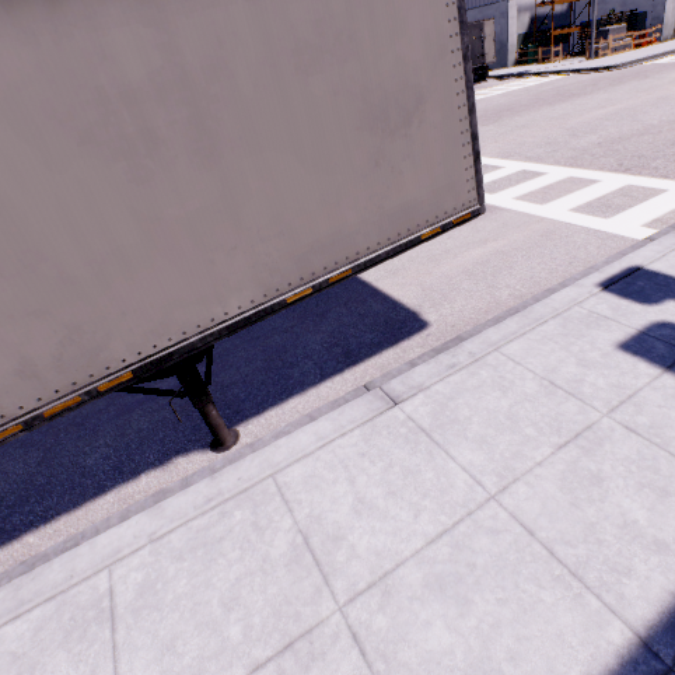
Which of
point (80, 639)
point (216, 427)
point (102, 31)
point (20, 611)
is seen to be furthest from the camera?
point (216, 427)

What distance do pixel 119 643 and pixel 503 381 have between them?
3.43 metres

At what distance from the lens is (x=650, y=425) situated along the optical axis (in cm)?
340

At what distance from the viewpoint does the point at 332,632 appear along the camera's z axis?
9.14 ft

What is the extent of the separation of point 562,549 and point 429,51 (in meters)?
4.00

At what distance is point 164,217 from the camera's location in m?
3.38

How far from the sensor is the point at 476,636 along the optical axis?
8.44 feet

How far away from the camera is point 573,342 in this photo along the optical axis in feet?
14.5

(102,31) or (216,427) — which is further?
(216,427)

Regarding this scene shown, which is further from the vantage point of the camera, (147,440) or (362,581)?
(147,440)

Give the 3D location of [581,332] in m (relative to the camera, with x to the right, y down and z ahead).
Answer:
(2.58, -0.06, 4.51)

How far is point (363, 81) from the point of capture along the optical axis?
3566 mm

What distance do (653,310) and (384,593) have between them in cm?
400

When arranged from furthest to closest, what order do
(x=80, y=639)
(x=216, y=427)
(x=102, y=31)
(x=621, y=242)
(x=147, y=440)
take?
(x=621, y=242), (x=147, y=440), (x=216, y=427), (x=80, y=639), (x=102, y=31)

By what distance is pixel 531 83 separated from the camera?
25.6 meters

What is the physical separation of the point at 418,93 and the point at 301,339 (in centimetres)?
339

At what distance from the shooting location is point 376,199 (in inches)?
160

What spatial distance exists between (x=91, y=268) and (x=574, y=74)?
31.9 meters

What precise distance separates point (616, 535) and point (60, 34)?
15.1 ft

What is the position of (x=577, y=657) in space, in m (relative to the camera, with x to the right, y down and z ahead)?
(1.26, 1.66, 2.37)

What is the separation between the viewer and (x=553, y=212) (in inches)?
315

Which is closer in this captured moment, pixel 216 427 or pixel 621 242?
pixel 216 427

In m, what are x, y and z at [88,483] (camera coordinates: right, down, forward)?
(-2.37, 1.39, 4.70)
